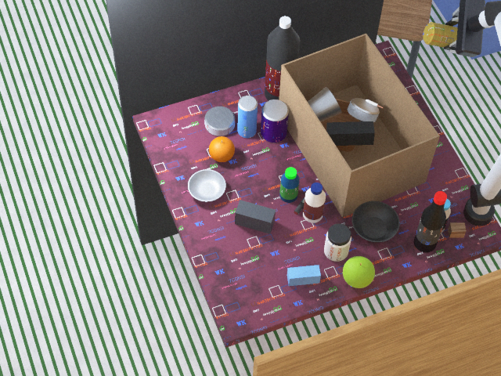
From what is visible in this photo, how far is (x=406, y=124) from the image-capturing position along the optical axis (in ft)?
8.983

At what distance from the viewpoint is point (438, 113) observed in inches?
157.75

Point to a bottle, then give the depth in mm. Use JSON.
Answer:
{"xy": [314, 203], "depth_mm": 2620}

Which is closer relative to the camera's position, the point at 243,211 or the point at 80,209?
the point at 243,211

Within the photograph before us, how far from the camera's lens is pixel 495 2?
98.86 inches

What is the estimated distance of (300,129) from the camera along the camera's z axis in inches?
108.51

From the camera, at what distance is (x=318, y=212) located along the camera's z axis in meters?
2.661

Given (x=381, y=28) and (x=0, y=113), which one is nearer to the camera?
(x=381, y=28)

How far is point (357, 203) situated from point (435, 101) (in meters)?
1.482

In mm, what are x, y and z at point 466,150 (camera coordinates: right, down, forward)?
(836, -144, 3915)

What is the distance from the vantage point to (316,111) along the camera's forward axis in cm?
274.9

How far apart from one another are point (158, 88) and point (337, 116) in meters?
0.528

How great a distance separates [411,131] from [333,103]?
224mm

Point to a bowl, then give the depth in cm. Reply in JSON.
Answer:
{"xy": [376, 222], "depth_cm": 270.2}

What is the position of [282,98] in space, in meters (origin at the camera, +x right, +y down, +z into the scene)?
(0.090, -0.247, 2.798)

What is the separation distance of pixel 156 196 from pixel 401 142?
97.0 centimetres

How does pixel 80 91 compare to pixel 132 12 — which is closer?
pixel 132 12

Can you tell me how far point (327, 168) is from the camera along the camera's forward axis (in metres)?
2.676

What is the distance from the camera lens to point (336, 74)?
2856 mm
